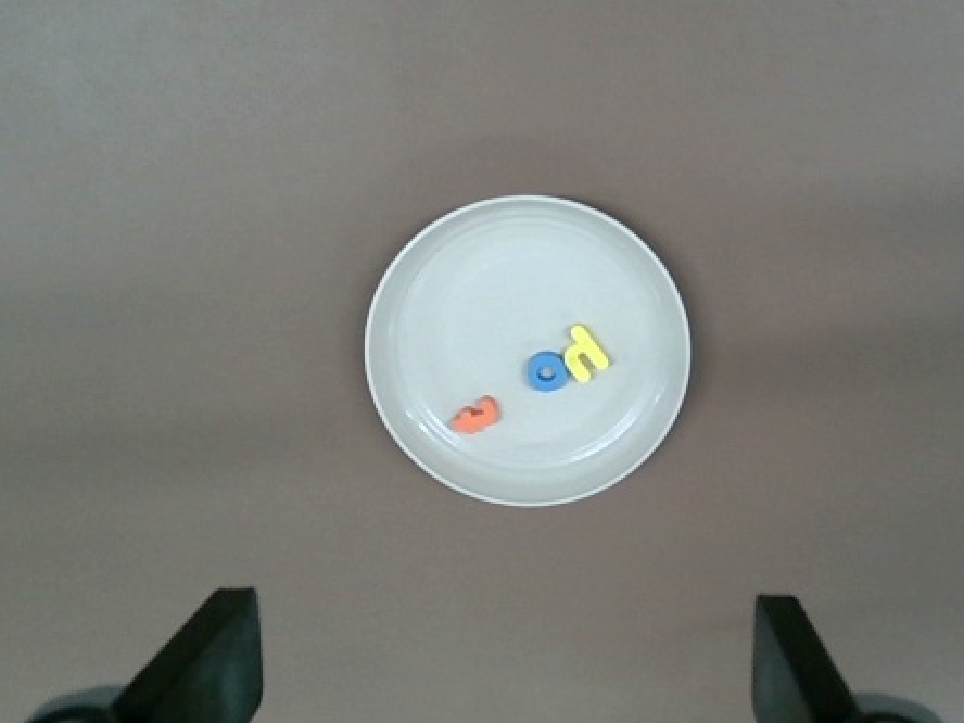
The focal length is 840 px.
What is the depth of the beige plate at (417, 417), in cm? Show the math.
Real size ≈ 19.9 cm
Edge pixels: (363, 351), (691, 351)
Apparent size = 691 - 363 = 328 px
Distance from the camera = focal length × real size / apparent size = 840 × 19.9 / 328 = 51.0 cm
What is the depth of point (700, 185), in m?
0.51
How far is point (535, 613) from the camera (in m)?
0.58
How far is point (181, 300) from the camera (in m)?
0.53
